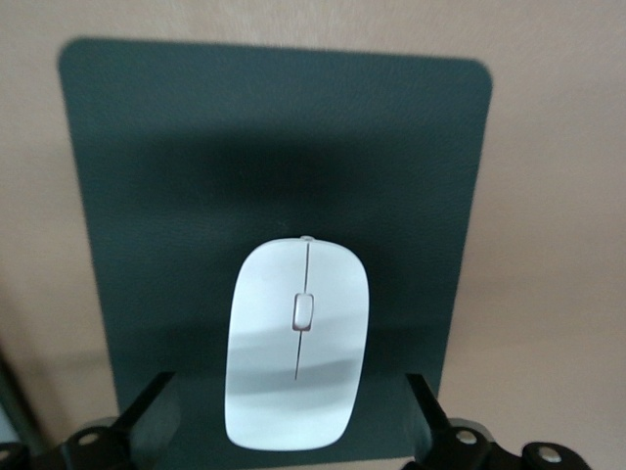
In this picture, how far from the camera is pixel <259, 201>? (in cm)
Depth: 15.6 cm.
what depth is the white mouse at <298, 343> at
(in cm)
The white mouse at <298, 343> sits about 17.5 cm away.
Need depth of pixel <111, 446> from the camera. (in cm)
About 10.2 cm.
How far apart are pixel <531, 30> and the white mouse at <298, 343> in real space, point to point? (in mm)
Roughly 160 mm in a straight line.
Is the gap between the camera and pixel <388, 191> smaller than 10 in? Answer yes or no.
yes
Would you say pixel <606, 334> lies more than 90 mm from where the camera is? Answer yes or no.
yes
